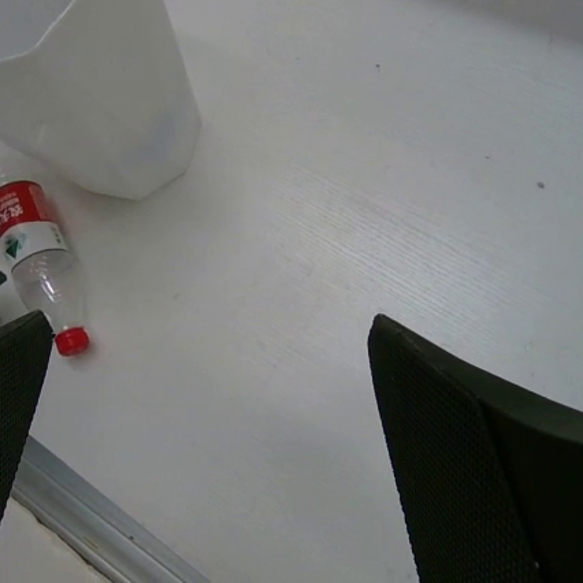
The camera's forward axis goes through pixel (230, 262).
Question: Along the camera axes (x right, y down, z forward), how far is the red-labelled bottle from the camera in each direction? Give signed values in meters.
Answer: (-0.188, 0.012, 0.547)

